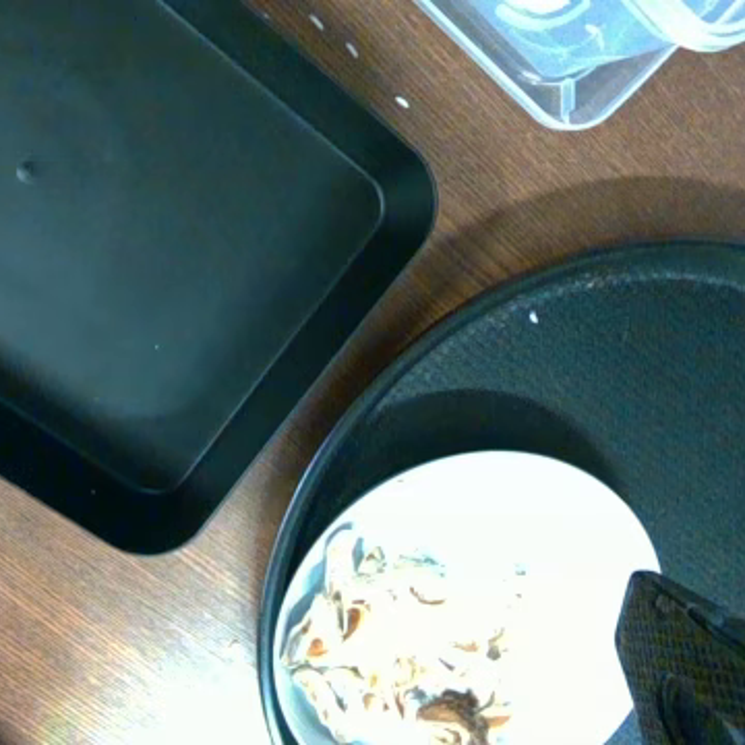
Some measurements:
Must the end effector translate rightward to align with the shallow black tray at (61, 210)? True or false? Answer: false
Quick one: depth of the shallow black tray at (61, 210), in millimeters? Answer: 269
To get the shallow black tray at (61, 210) straight ahead of the gripper, up or down in its camera view? Answer: up
